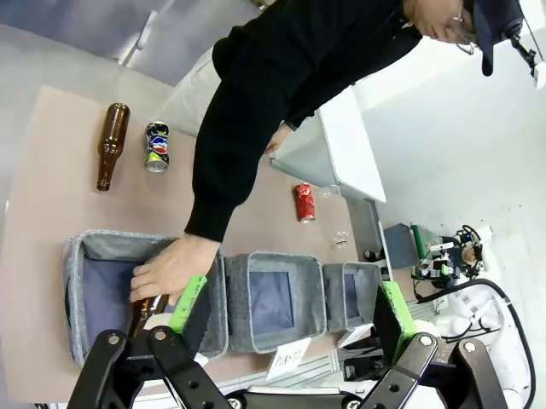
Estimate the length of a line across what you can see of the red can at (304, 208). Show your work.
True size ≈ 11.9 cm
Opposite edges: (301, 184), (307, 221)
Apparent size = √((307 − 301)² + (221 − 184)²) = 37 px
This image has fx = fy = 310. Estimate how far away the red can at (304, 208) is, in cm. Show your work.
Depth = focal length × true size ÷ apparent size = 310 × 11.9 ÷ 37 = 99.7 cm
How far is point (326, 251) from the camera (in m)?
1.022
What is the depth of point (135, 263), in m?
0.541
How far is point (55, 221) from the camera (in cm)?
45.1
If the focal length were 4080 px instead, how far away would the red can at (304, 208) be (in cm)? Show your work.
Depth = focal length × true size ÷ apparent size = 4080 × 11.9 ÷ 37 = 1312.2 cm
